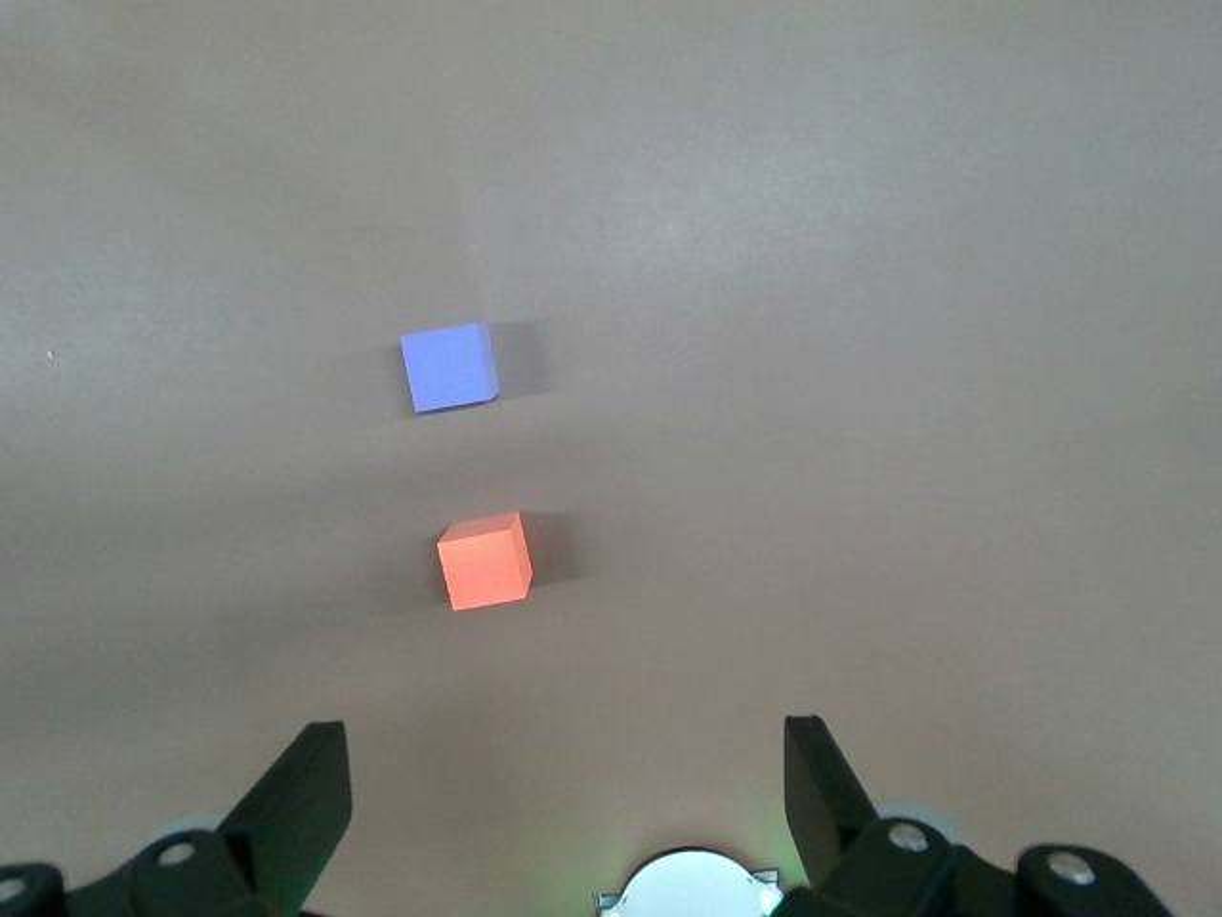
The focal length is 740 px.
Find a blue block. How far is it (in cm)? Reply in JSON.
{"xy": [451, 367], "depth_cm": 57.2}
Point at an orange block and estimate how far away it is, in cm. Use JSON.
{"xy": [485, 562], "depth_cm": 60.6}
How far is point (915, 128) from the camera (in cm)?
59.4
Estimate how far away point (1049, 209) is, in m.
0.61
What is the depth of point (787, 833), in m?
0.73
